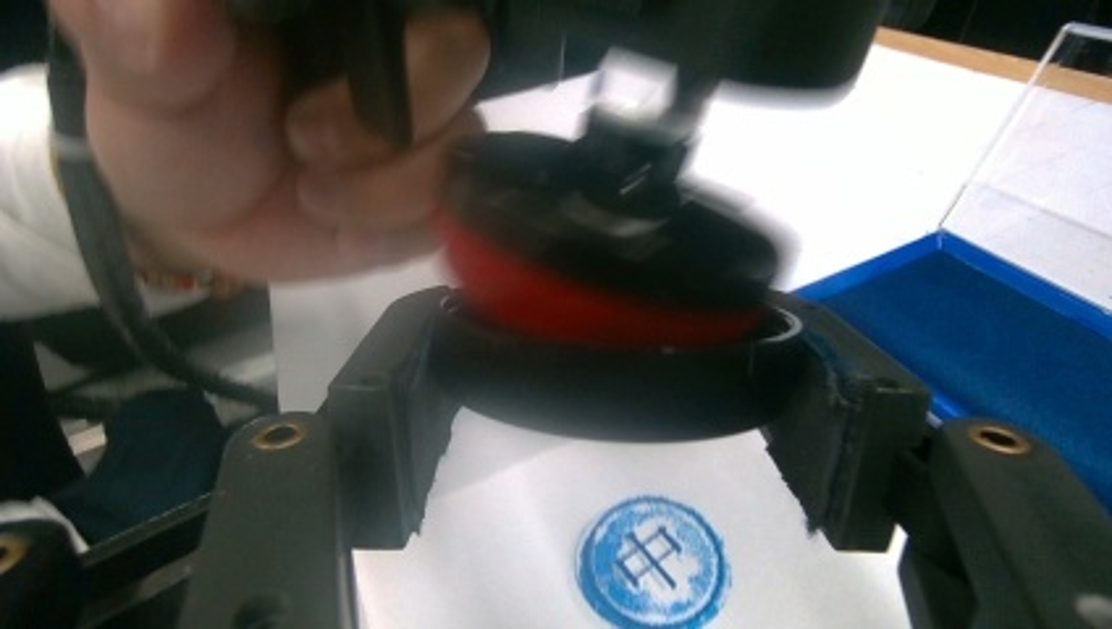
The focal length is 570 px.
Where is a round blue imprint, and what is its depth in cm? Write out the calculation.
Location: (654, 570)
Endpoints: (580, 562), (725, 562)
Apparent span = 725 - 580 = 145 px
Actual span: about 4.2 cm
Depth = focal length * actual span / apparent span = 570 * 4.2 / 145 = 16.5 cm
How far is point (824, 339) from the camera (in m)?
0.08
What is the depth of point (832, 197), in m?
0.30
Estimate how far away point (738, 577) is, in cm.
15.9
